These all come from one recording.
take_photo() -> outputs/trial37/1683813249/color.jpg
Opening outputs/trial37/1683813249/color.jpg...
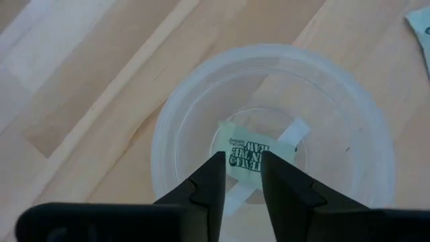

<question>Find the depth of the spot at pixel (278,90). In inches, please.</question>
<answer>Approximately 6.1 inches.</answer>
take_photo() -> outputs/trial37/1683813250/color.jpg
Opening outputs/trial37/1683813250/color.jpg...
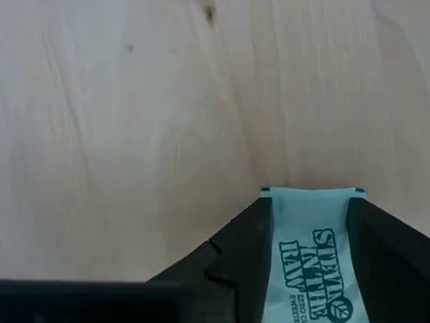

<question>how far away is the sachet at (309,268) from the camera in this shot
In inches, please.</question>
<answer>Approximately 4.1 inches.</answer>
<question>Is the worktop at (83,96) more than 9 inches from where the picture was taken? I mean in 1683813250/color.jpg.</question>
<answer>No.</answer>
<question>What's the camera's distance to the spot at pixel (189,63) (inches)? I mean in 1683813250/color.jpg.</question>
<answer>Approximately 3.8 inches.</answer>
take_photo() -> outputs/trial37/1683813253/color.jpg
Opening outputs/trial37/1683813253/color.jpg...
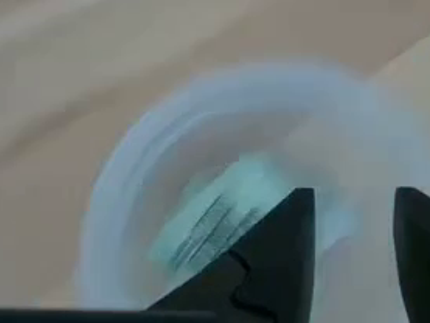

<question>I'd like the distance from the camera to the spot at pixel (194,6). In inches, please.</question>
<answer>Approximately 8.0 inches.</answer>
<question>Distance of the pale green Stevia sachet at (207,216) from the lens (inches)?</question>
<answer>Approximately 7.5 inches.</answer>
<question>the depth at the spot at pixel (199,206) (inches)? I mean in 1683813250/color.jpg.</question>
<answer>Approximately 4.1 inches.</answer>
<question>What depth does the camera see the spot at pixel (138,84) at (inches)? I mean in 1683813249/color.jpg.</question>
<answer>Approximately 6.6 inches.</answer>
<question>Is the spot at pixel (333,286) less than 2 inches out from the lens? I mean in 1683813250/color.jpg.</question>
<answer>No.</answer>
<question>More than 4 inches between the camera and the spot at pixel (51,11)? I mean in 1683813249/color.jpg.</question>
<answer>Yes.</answer>
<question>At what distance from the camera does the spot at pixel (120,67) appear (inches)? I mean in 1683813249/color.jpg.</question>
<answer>Approximately 6.8 inches.</answer>
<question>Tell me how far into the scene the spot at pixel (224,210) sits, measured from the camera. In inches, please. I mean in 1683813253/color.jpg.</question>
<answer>Approximately 7.5 inches.</answer>
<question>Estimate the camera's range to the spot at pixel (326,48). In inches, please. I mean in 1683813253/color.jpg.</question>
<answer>Approximately 8.1 inches.</answer>
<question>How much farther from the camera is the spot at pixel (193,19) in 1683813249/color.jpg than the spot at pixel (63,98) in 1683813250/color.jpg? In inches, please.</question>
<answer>2.8 inches.</answer>
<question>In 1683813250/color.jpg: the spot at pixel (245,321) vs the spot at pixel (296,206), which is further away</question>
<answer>The spot at pixel (296,206).</answer>
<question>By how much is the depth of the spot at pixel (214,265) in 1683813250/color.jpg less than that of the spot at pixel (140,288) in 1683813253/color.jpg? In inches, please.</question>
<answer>4.7 inches.</answer>
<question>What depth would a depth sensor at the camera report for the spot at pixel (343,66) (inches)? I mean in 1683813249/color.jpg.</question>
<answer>Approximately 6.1 inches.</answer>
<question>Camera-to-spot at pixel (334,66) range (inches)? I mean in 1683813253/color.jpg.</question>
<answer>Approximately 8.0 inches.</answer>
